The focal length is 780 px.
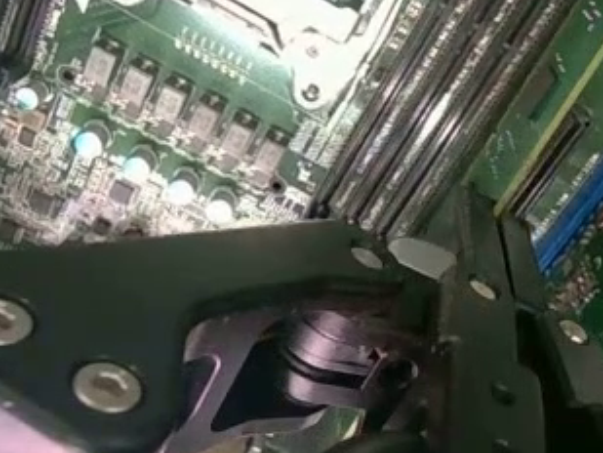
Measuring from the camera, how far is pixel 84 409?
0.072 metres

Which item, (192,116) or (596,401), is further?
(192,116)

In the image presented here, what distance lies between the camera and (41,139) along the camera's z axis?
0.811ft

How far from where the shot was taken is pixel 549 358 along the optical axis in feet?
0.378

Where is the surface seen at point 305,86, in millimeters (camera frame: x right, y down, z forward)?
(2, -39, 225)

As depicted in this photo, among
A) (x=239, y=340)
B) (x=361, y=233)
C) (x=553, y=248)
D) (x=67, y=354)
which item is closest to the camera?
(x=67, y=354)

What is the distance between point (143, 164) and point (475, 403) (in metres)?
0.169

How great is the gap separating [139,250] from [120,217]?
0.164m

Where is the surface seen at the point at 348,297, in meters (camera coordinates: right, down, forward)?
(0.007, 0.010, 0.109)

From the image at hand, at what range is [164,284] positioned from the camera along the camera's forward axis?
92 mm

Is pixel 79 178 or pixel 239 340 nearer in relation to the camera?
pixel 239 340

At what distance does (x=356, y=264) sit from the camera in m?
0.114

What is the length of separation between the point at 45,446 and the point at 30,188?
0.198 meters

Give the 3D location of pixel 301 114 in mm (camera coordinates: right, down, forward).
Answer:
(1, -32, 230)

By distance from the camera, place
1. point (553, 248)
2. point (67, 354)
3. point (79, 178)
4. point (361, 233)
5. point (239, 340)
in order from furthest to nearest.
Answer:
point (79, 178)
point (553, 248)
point (361, 233)
point (239, 340)
point (67, 354)

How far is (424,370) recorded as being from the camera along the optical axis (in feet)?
0.334

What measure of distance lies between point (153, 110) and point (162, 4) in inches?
1.19

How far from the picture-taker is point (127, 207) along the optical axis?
0.254 meters

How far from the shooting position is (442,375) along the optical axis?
0.094 metres

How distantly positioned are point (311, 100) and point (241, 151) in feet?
0.084

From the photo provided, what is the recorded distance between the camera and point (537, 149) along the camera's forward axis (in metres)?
0.220

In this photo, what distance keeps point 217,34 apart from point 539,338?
138 mm

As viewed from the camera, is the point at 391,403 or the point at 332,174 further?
the point at 332,174
